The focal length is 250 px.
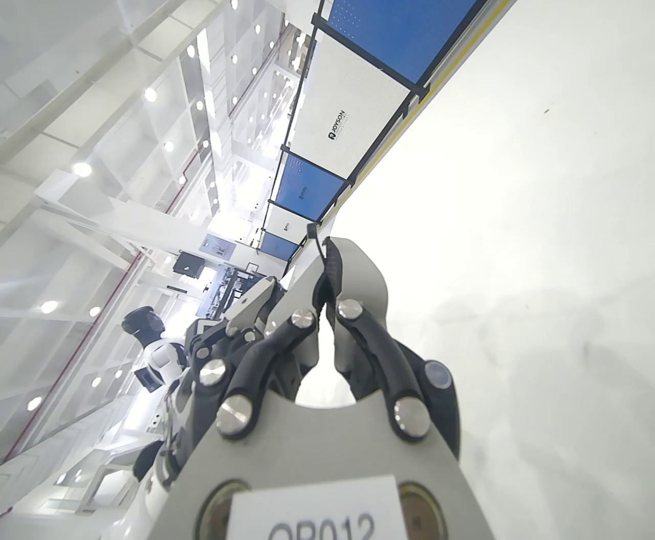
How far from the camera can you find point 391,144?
2157 mm

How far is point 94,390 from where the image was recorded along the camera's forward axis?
553.4 centimetres

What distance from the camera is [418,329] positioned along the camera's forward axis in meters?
0.22

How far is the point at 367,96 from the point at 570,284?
8.142 ft

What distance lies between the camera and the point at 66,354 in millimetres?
4787

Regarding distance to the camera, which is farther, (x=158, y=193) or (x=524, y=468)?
(x=158, y=193)

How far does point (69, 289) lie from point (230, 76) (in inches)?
241.49

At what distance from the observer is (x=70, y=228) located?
395.6cm

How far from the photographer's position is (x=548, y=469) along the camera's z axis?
0.350 feet

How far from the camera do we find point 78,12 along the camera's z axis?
3.23 m

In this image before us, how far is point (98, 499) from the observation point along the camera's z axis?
439.4 cm

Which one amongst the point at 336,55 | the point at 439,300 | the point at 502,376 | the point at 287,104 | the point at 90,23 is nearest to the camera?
the point at 502,376

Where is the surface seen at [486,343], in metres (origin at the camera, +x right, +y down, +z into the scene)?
(0.106, 0.058, 0.157)

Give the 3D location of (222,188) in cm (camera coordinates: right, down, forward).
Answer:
(-310.9, -202.3, 660.8)

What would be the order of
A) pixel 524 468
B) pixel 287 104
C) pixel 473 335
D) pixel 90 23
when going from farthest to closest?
pixel 287 104, pixel 90 23, pixel 473 335, pixel 524 468

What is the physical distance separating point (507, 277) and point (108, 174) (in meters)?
6.33

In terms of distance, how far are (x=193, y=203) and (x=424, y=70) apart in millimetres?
6545

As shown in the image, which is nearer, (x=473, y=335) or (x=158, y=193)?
(x=473, y=335)

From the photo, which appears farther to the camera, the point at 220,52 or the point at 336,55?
the point at 220,52

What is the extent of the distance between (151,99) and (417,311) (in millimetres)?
6396

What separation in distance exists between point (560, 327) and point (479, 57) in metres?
0.35

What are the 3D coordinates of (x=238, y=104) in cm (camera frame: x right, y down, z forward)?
(-266.8, -444.8, 660.7)

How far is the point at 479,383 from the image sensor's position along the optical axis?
15.1 cm
